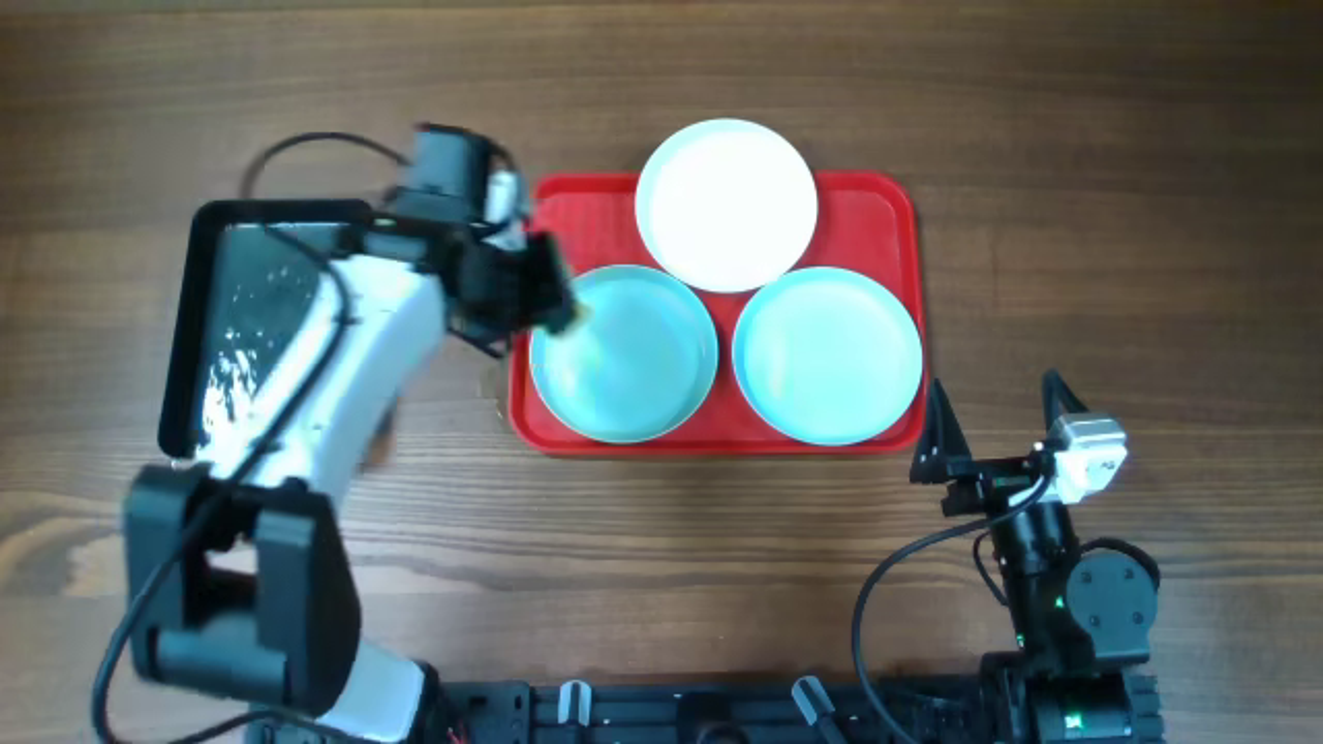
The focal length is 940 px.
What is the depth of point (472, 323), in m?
0.770
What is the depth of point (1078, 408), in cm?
71.8
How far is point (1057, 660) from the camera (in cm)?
62.0
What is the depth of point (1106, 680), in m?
0.648
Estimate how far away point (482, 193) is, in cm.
67.0
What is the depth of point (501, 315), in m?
0.733
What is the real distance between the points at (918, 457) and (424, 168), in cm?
42.3
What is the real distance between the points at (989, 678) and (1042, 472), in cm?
16.3
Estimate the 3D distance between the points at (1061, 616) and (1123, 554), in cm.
5.5
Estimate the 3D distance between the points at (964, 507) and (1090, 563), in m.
0.121
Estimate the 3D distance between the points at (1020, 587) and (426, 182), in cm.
50.2
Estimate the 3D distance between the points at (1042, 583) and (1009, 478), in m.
0.079
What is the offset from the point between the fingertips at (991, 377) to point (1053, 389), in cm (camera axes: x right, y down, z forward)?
4.9, 1.0, 0.1
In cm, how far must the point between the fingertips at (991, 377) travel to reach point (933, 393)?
5.4
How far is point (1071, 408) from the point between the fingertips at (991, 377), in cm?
6.3
